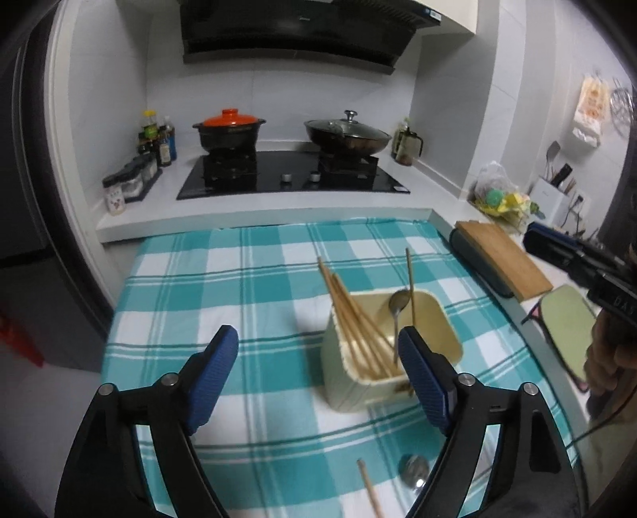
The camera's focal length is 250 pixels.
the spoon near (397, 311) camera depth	32.6 cm
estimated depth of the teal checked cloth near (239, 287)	46.2 cm
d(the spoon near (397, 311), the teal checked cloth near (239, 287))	29.7 cm
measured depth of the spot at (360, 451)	25.8 cm
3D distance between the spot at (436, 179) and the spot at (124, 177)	116.1 cm
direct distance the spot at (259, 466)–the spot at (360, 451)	13.7 cm
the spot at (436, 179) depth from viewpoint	93.6 cm
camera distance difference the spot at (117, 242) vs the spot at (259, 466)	29.5 cm
